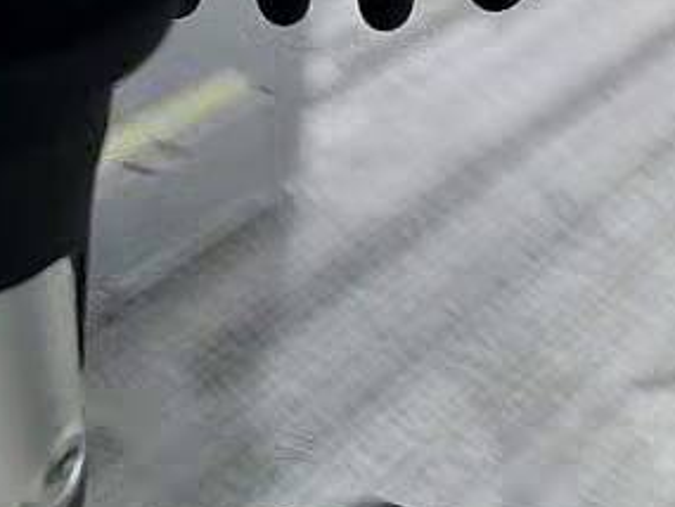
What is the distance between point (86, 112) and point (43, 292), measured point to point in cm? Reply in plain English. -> roughly 1.8 cm
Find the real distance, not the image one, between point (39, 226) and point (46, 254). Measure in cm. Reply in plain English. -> Roughly 0.4 cm in a straight line.
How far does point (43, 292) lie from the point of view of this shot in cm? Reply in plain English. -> It's roughly 6.7 cm from the lens.
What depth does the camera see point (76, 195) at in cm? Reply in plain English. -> Its depth is about 6.2 cm.
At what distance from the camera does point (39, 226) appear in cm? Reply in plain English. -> Looks like 6.1 cm.
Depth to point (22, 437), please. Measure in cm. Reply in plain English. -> 7.4 cm from the camera.
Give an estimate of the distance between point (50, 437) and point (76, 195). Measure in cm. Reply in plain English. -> 2.9 cm or so.
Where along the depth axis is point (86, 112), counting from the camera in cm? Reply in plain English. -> Estimated at 6.0 cm.
